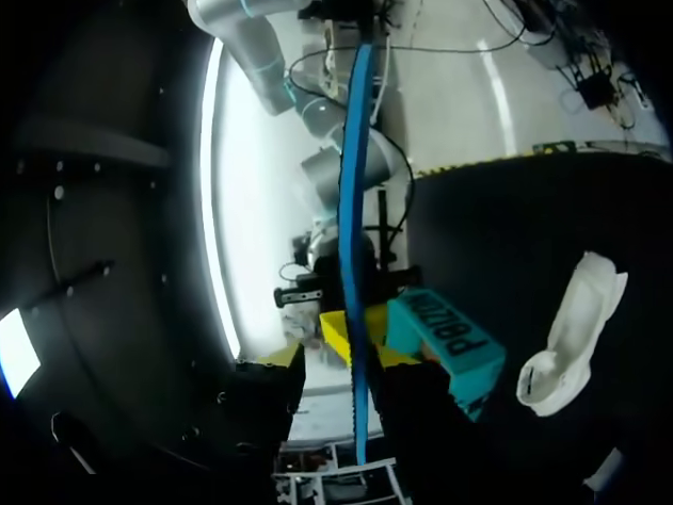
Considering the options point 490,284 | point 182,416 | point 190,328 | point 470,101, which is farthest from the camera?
point 190,328

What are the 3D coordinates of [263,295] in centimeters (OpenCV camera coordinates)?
(-109.7, 64.9, 324.3)

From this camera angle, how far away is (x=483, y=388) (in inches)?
14.18

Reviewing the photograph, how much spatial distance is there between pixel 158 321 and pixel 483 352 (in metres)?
3.25

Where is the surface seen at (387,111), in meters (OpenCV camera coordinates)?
(0.700, -1.956, 2.616)

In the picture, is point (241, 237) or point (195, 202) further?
point (241, 237)

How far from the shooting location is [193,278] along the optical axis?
277.9 cm

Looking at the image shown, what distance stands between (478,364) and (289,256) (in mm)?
2950

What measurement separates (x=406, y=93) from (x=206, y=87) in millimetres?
2731

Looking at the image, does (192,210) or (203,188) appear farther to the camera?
(192,210)

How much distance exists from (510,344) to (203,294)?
3.41 metres

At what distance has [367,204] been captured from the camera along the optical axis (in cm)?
310.2

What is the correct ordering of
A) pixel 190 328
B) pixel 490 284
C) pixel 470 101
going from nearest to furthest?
pixel 490 284, pixel 470 101, pixel 190 328

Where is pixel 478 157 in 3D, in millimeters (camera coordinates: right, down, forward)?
(993, -678, 1253)

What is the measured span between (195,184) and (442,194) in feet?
9.13

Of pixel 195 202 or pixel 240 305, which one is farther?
pixel 240 305

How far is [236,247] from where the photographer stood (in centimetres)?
305.5

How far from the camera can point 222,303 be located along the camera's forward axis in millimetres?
2793

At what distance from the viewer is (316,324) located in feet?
10.97

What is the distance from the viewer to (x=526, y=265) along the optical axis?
318 millimetres

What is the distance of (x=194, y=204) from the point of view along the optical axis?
2.38 meters

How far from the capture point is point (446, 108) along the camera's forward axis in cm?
145.2

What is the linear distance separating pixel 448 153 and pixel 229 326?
11.222ft
